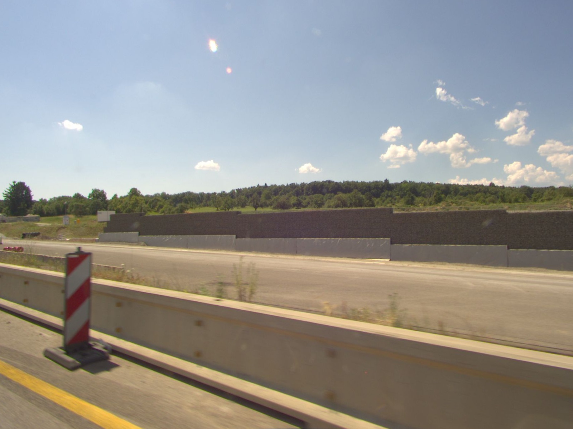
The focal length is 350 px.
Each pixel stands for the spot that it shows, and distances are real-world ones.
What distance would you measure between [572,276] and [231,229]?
35.3 meters

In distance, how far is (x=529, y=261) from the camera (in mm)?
28386

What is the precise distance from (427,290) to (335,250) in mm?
21053

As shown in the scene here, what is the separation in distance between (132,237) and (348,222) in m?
37.2

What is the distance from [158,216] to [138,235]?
5443 millimetres

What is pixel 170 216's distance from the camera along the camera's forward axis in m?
52.7

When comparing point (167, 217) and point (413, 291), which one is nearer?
point (413, 291)

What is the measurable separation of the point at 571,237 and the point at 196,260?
3041cm

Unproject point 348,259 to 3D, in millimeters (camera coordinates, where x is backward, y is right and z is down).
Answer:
(-33361, 5954, 4139)

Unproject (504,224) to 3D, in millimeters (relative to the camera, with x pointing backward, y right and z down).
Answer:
(-29643, 18705, 849)

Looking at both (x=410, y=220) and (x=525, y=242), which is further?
(x=410, y=220)

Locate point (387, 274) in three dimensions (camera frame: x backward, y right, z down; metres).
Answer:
(-22.92, 6.63, 3.79)

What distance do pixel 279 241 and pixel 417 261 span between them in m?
16.0

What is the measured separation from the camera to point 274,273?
2220 cm

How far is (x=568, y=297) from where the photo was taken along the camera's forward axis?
1546cm

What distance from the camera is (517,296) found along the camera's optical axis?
15.5 m

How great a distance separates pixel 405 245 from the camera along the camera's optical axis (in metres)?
33.8

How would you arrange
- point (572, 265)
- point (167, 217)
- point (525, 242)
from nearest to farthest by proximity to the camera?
1. point (572, 265)
2. point (525, 242)
3. point (167, 217)

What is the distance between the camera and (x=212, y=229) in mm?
48045

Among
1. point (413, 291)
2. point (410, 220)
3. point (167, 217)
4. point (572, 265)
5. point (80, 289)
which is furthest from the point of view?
point (167, 217)

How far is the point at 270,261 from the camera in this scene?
30778mm

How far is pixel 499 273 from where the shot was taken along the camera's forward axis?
24945 mm

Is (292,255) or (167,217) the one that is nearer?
(292,255)
